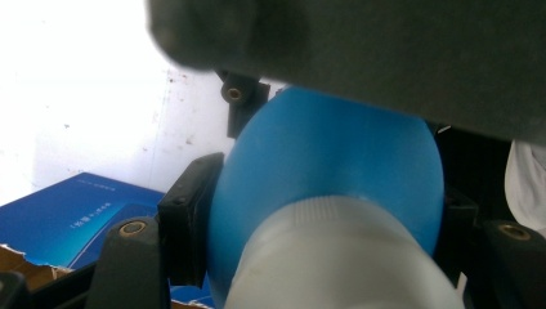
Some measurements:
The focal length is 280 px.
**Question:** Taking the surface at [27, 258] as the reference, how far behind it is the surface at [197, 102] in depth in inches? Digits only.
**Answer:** 4.9

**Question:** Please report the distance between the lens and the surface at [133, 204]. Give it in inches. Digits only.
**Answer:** 12.7

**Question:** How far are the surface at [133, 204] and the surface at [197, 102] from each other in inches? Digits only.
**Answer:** 5.5

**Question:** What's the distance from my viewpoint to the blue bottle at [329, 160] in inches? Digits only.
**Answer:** 2.5

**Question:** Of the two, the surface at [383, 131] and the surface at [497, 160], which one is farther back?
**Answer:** surface at [497, 160]

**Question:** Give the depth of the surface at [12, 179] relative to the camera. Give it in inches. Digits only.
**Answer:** 14.7

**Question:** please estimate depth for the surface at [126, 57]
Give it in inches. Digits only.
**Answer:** 12.8

